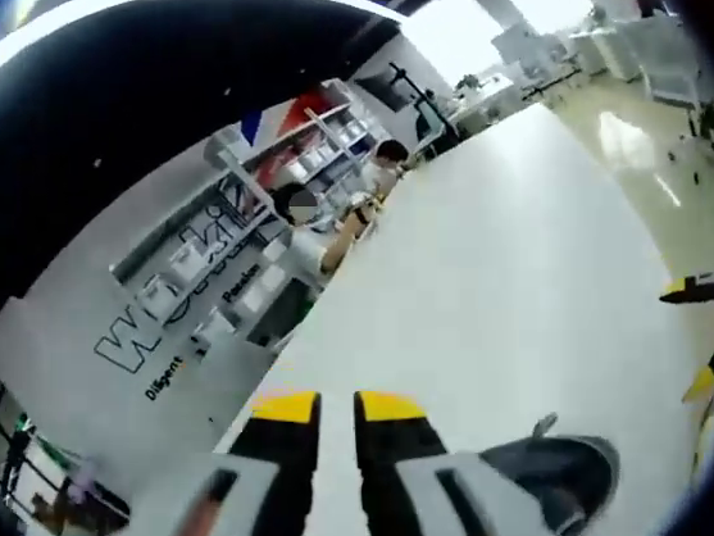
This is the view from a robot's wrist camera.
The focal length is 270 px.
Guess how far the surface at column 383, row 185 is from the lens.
~2.20 metres.
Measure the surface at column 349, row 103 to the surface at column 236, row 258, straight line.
~3.44 metres.
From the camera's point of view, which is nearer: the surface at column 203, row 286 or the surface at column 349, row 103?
The surface at column 203, row 286.
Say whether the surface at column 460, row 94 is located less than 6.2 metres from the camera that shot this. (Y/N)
Y.
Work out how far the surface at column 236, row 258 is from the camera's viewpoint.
~2.65 metres.
